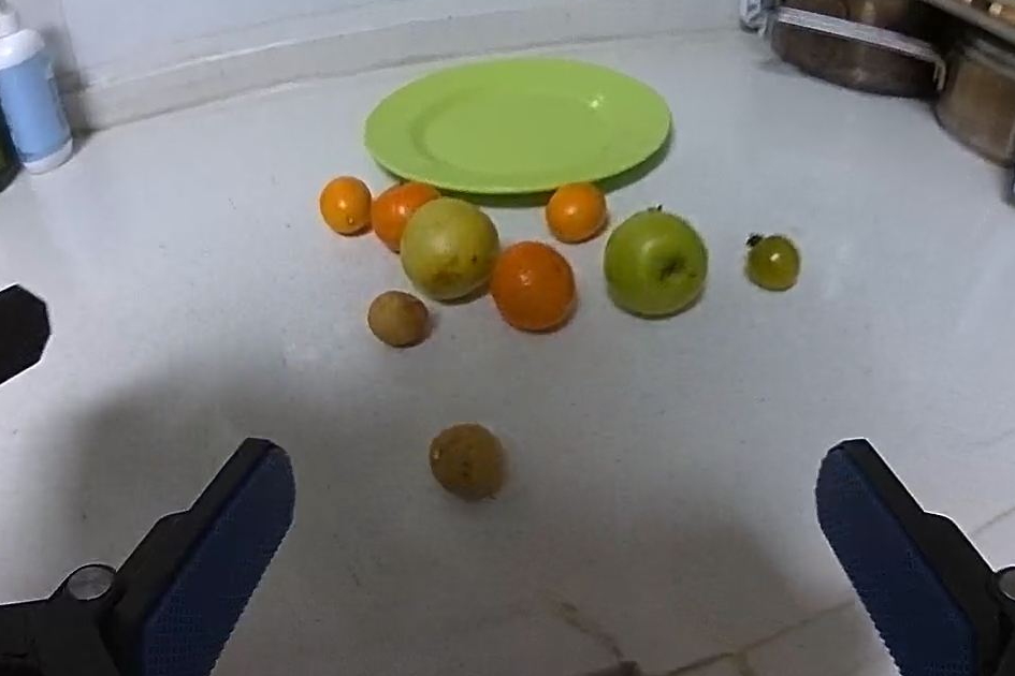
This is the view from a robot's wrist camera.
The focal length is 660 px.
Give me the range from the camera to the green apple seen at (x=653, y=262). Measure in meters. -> Approximately 0.299 m.
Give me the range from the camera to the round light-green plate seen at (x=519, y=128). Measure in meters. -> Approximately 0.489 m.
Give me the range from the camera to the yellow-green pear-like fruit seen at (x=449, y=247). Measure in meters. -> Approximately 0.312 m.
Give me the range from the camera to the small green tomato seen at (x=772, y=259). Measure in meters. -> Approximately 0.327 m.
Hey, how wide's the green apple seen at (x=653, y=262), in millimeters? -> Probably around 50 mm.
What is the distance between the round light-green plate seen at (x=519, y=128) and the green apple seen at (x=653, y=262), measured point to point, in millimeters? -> Roughly 224 mm.
